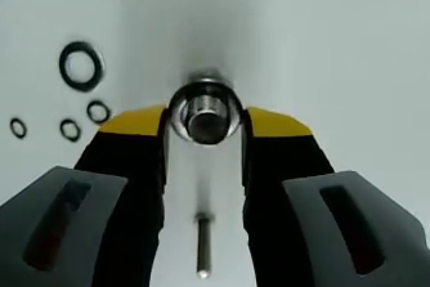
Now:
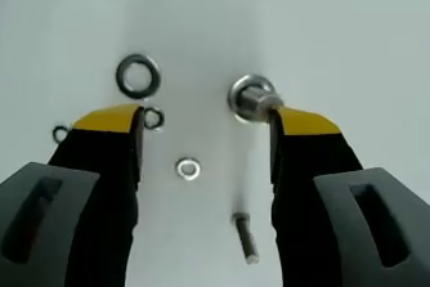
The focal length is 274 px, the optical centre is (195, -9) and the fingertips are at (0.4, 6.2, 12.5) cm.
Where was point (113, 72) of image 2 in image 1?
[57, 61]
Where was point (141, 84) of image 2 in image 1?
[84, 74]
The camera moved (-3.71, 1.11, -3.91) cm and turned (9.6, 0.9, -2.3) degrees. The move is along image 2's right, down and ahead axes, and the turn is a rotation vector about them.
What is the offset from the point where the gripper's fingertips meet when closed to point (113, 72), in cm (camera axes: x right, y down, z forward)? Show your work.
Same point in image 1: (57, 61)
Lens distortion: too large to triangulate
Depth ≈ 20.0 cm
Right of the camera ≈ -6.4 cm
Down from the camera ≈ 6.3 cm
Offset = (right, down, depth) − fingertips = (-6.4, 6.3, 20.0) − (0.4, 6.2, 12.5) = (-6.8, 0.1, 7.5) cm
If I closed now, would that point be between the fingertips? no
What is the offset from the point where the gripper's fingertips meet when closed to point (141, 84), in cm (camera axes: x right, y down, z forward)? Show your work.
Same point in image 1: (84, 74)
Lens distortion: too large to triangulate
Depth ≈ 19.8 cm
Right of the camera ≈ -4.1 cm
Down from the camera ≈ 7.1 cm
Offset = (right, down, depth) − fingertips = (-4.1, 7.1, 19.8) − (0.4, 6.2, 12.5) = (-4.5, 0.9, 7.3) cm
If I closed now, would that point be between the fingertips? no
